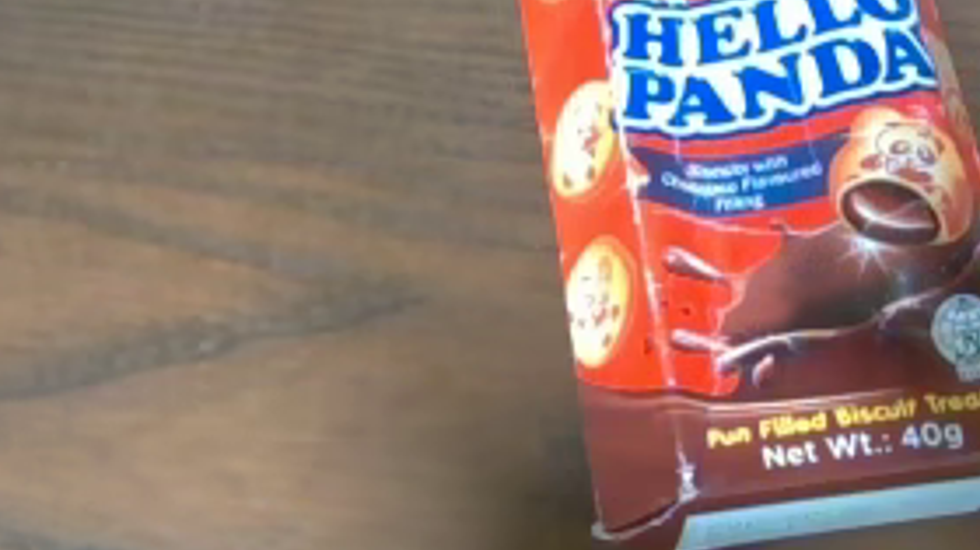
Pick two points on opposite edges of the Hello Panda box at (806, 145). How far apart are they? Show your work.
Actual size ≈ 7.1 cm
Endpoints: (551, 185), (970, 121)
Size in the image = sqrt((970 - 551)^2 + (185 - 121)^2) = 424 px
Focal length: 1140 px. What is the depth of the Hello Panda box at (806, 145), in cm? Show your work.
Depth = focal length * actual size / size in the image = 1140 * 7.1 / 424 = 19.1 cm
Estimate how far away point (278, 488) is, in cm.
21.2
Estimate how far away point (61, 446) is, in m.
0.216
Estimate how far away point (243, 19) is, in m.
0.253
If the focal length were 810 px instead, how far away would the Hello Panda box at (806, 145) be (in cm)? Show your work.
Depth = focal length * actual size / size in the image = 810 * 7.1 / 424 = 13.6 cm
